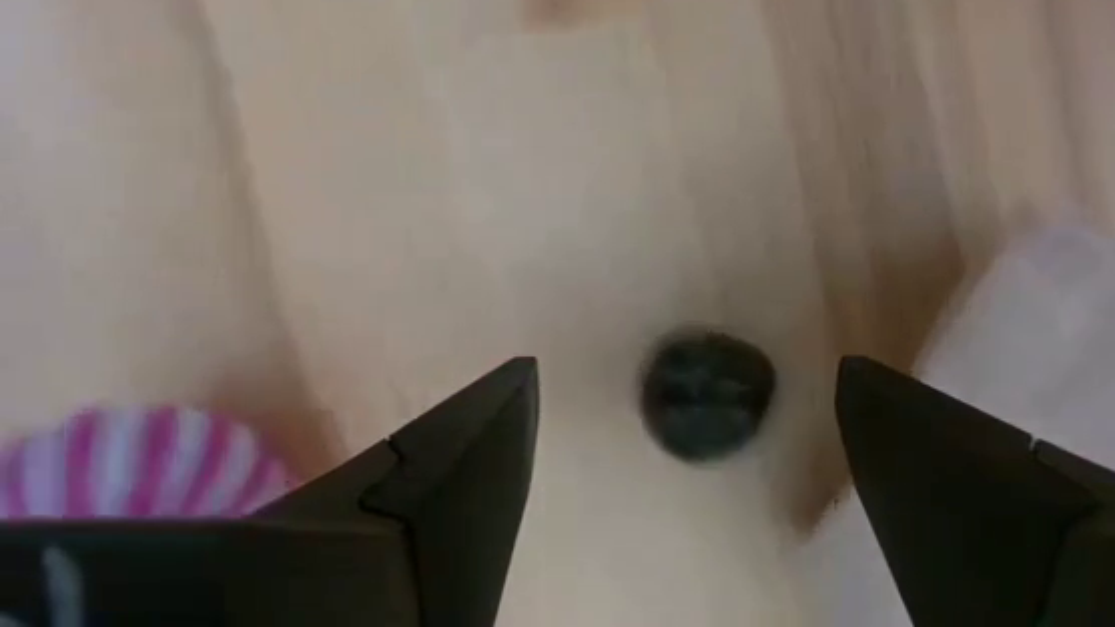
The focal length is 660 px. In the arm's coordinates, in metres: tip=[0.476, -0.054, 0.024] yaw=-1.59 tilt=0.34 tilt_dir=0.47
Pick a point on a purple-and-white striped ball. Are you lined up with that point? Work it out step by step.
Purple-and-white striped ball: at (163, 463)
Spot straight below the gripper: (703, 367)
Gap right in the picture ~ -0.094 m
Gap up in the picture ~ -0.017 m
Picture right, in the arm's axes = (cos(yaw), sin(yaw)) = (cos(-1.59), sin(-1.59)) = (-0.019, -1.000)
Picture up, in the arm's axes = (-sin(yaw), cos(yaw)) = (1.000, -0.019)
Move = gap right * picture right + gap up * picture up = -0.094 * (-0.019, -1.000) + (-0.017) * (1.000, -0.019) = (-0.015, 0.094) m
New position = tip + move = (0.476, -0.054) + (-0.015, 0.094) = (0.461, 0.040) m
Distance to move = sqrt((-0.015)**2 + 0.094**2) = 0.095 m
Lined up (within 0.02 m)? 0.095 >= 0.02, so no
